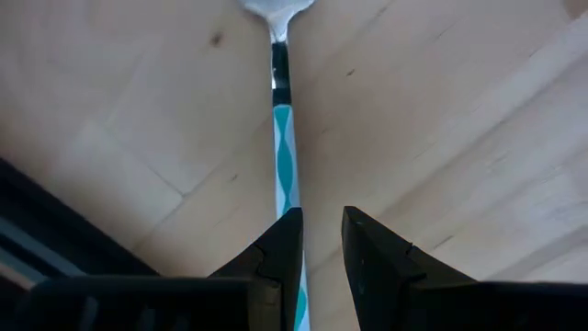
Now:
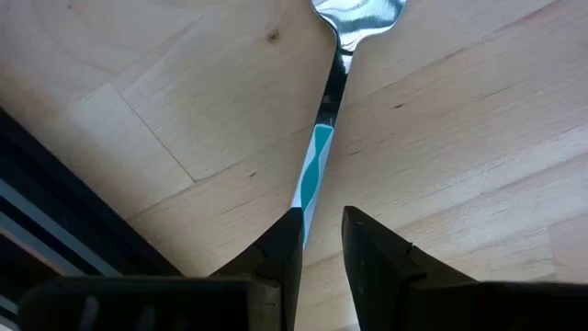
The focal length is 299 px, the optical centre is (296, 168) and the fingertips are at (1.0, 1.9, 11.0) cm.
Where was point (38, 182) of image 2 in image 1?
[42, 222]
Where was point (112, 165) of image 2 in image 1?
[109, 197]
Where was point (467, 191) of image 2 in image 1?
[454, 143]
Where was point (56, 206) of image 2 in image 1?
[61, 242]
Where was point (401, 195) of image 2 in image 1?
[385, 163]
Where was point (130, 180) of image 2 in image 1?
[127, 209]
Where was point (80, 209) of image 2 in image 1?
[85, 244]
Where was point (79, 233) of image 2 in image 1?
[84, 266]
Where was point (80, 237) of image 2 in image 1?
[85, 269]
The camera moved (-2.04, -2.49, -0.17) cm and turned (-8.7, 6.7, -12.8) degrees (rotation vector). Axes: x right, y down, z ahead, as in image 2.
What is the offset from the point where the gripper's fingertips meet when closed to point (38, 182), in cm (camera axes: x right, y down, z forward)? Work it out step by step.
Same point in image 1: (42, 222)
Lens distortion: small
Corrected for the turn = (42, 222) rotated by (8.7, -6.7, 12.8) degrees = (-26, 112)
Parallax in y = 112 - 182 = -70 px
Pixels from centre = 112 - 168 = -56 px
Depth = (focal length · move down - pixels from centre · move ahead) / parallax = (299 · (-2.49) - (-56) · (-0.17)) / (-70) = (-744.51 - 9.52) / (-70) = -754.03 / (-70) = 10.8 cm
Right of the camera ≈ -9.5 cm
Down from the camera ≈ 0.5 cm
Offset = (right, down, depth) - fingertips = (-9.5, 0.5, 10.8) - (1.0, 1.9, 11.0) = (-10.5, -1.4, -0.2) cm
Would closing now pinch that exact spot? no
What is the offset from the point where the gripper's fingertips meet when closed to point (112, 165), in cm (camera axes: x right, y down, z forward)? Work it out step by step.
Same point in image 1: (109, 197)
Lens distortion: small
Corrected for the turn = (109, 197) rotated by (8.7, -6.7, 12.8) degrees = (58, 102)
Parallax in y = 102 - 165 = -63 px
Pixels from centre = 102 - 168 = -66 px
Depth = (focal length · move down - pixels from centre · move ahead) / parallax = (299 · (-2.49) - (-66) · (-0.17)) / (-63) = (-744.51 - 11.22) / (-63) = -755.73 / (-63) = 12.0 cm
Right of the camera = (x - centre x) · depth / focal length = (112 - 296) · 12.0 / 299 = -7.4 cm
Down from the camera = (y - centre y) · depth / focal length = (165 - 168) · 12.0 / 299 = -0.1 cm
Offset = (right, down, depth) - fingertips = (-7.4, -0.1, 12.0) - (1.0, 1.9, 11.0) = (-8.4, -2.0, 1.0) cm
Would closing now pinch that exact spot? no
